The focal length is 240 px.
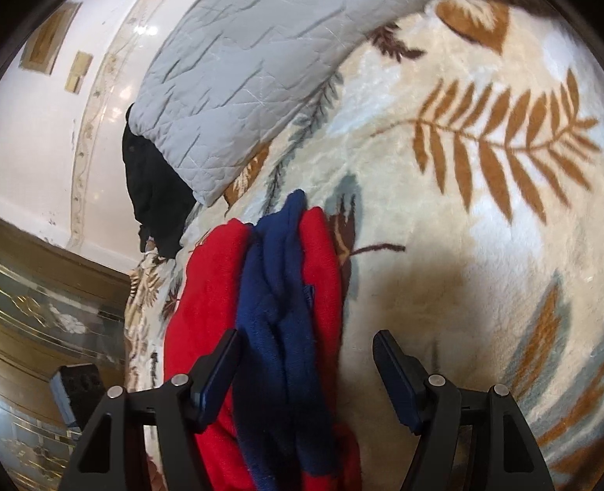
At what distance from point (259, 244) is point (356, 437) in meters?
0.141

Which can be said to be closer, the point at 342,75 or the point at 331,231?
the point at 331,231

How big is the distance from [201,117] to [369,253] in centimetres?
32.5

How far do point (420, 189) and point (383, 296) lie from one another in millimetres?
70

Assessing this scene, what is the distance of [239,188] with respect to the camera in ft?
1.176

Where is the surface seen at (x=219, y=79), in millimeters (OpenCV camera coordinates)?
(-121, -251, 279)

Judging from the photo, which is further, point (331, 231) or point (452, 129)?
point (331, 231)

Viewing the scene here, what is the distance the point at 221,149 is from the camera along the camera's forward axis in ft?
1.047

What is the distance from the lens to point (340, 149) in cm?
20.4

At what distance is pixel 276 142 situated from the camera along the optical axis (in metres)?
0.316

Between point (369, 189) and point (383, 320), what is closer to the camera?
point (383, 320)

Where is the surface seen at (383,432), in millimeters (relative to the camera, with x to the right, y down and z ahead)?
(42, 94, 89)

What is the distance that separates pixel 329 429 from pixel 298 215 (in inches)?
5.90

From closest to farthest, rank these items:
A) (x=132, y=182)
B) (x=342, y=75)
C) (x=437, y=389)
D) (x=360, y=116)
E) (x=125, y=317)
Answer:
1. (x=437, y=389)
2. (x=360, y=116)
3. (x=342, y=75)
4. (x=132, y=182)
5. (x=125, y=317)

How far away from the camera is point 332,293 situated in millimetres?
144

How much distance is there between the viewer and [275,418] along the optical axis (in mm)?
95

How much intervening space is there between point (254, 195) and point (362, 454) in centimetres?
29.6

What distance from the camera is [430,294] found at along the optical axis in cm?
10.6

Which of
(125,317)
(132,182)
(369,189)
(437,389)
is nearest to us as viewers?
(437,389)

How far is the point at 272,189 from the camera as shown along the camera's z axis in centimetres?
27.7

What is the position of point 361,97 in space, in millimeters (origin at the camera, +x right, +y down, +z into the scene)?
(60, -154, 208)

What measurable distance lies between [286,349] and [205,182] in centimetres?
31.9

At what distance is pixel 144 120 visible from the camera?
1.163ft
